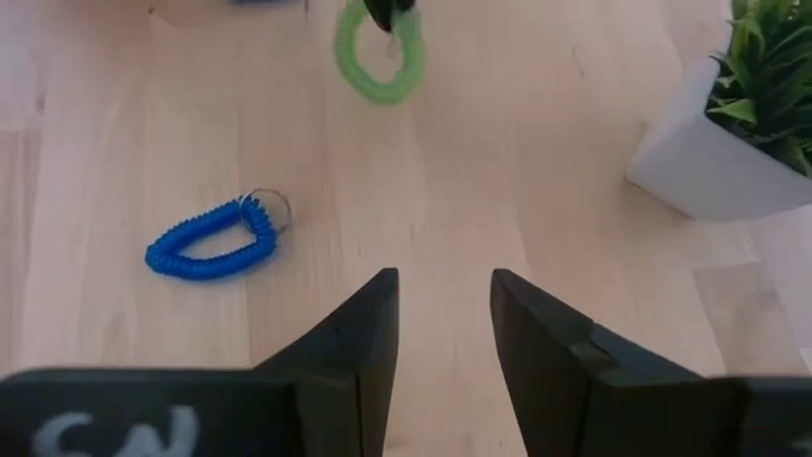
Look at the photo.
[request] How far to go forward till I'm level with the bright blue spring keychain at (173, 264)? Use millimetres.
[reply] 70 mm
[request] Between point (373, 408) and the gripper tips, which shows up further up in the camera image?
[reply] the gripper tips
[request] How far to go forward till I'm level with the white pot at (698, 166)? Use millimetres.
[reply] 97 mm
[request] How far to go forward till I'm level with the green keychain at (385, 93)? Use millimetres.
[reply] 131 mm
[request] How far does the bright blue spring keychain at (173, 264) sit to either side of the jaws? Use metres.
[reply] left: 0.114 m
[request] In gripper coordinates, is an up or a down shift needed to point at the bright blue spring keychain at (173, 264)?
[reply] down
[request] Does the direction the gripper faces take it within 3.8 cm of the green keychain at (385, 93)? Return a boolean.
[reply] false
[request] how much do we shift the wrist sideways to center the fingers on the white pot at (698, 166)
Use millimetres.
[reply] right: 128 mm
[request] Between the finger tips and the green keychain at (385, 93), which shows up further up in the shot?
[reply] the green keychain at (385, 93)
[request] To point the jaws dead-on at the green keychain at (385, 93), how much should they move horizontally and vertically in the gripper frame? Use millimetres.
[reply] left: 21 mm; up: 46 mm
